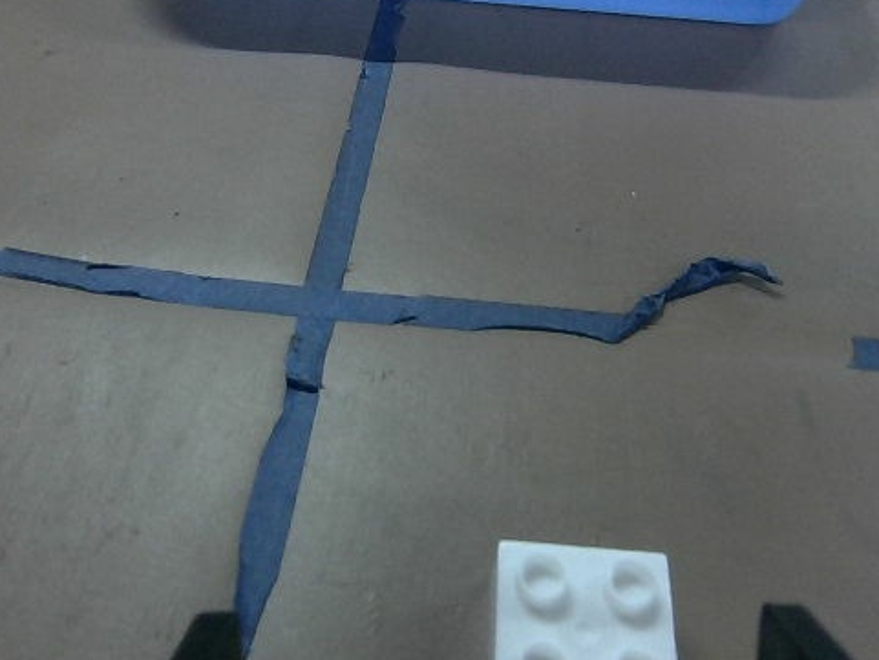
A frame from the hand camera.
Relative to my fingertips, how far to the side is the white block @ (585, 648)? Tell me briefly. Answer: 1.5 cm right, roughly.
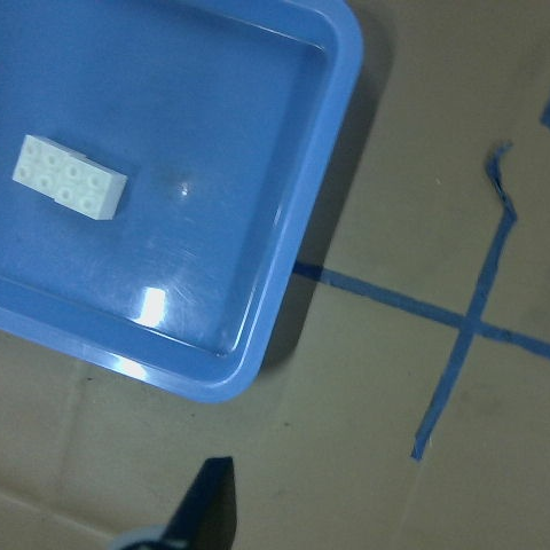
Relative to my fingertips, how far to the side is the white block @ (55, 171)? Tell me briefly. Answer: 20.7 cm left, roughly.
